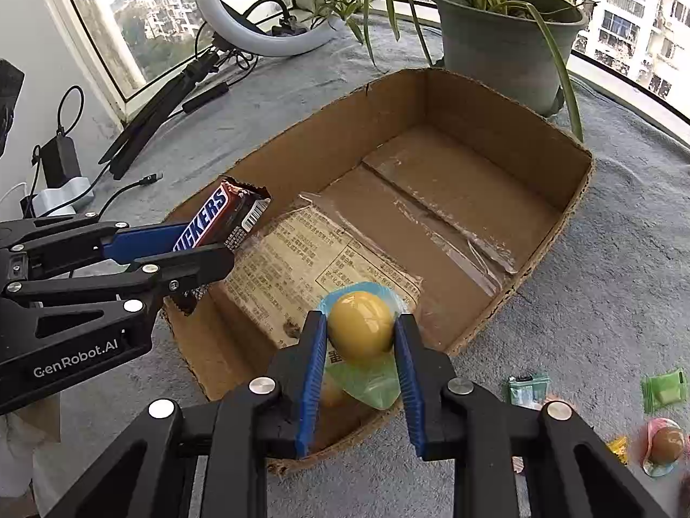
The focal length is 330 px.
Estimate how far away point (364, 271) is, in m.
0.17
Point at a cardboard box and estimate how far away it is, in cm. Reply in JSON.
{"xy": [446, 171], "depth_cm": 25.5}
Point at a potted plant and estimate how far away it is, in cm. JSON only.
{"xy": [509, 35], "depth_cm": 20.6}
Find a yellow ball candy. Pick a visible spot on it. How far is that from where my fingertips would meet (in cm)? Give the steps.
Where the fingertips would meet: at (359, 329), depth ≈ 12.9 cm
Yellow ball candy: at (359, 317), depth ≈ 11.7 cm
Forward = object depth - fingertip depth = 11.7 - 12.9 = -1.2 cm
Right of the fingertips ≈ 0.0 cm
Down from the fingertips ≈ -0.8 cm
Total distance = √(forward² + right² + down²) = √((-1.2)² + 0.0² + (-0.8)²) = 1.4 cm
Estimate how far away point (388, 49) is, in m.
0.40
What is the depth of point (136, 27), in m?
0.35
